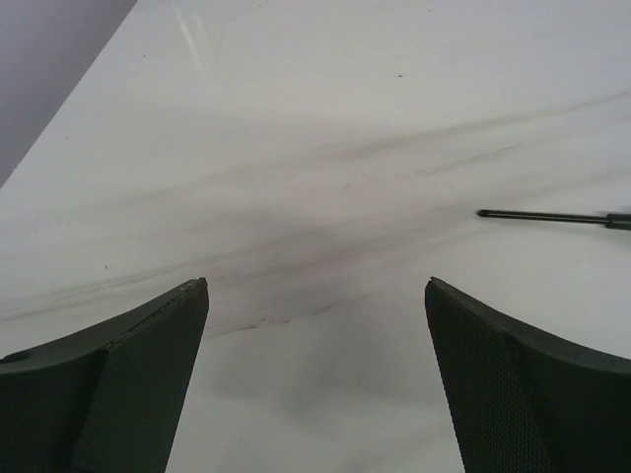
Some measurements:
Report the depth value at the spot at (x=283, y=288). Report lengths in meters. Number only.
0.212
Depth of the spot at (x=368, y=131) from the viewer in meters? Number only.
0.262
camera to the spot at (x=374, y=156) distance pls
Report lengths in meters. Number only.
0.252
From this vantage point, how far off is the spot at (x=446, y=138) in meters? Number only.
0.255
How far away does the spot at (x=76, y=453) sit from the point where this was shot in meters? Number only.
0.074
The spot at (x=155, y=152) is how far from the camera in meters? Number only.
0.266
